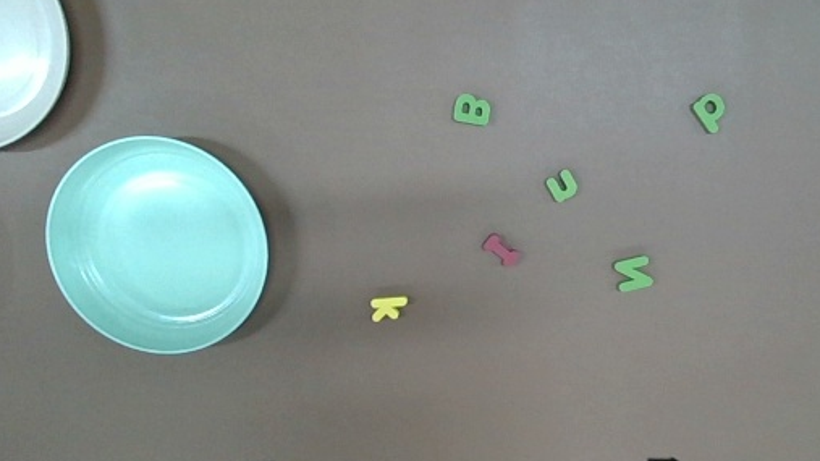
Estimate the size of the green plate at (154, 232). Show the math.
Actual size ~ 19.7 cm
Edge pixels: (75, 163), (238, 326)
Size in pixels = sqrt((238 - 75)**2 + (326 - 163)**2) = 231 px
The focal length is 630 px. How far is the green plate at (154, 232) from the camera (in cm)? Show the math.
Distance = focal length * actual size / size in pixels = 630 * 19.7 / 231 = 53.7 cm
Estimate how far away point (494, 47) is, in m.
0.545
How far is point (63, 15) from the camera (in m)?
0.525
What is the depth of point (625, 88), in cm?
55.2
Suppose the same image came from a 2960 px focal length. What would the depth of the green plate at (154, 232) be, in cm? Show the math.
Distance = focal length * actual size / size in pixels = 2960 * 19.7 / 231 = 252.4 cm
